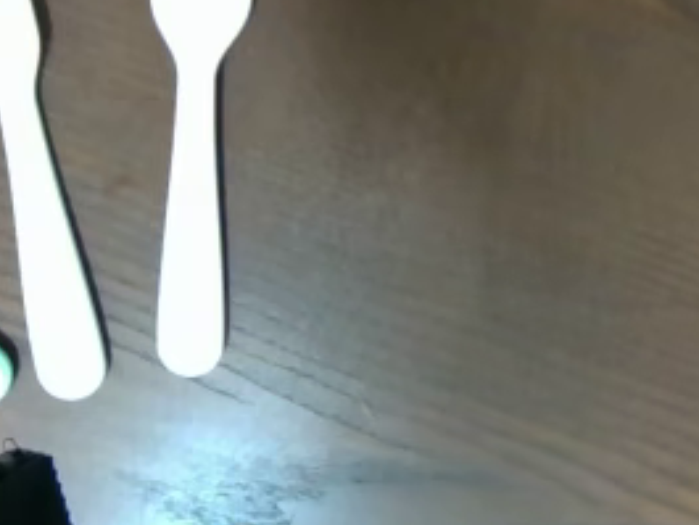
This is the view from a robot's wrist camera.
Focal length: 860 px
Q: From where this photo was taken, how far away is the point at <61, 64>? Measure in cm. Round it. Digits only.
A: 30
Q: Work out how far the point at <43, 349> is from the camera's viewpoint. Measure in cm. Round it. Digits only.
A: 31
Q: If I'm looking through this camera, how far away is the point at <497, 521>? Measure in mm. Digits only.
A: 313
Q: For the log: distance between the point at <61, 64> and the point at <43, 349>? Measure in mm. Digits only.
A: 98
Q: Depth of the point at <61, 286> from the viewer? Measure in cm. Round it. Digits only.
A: 31
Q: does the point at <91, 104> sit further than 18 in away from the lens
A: no
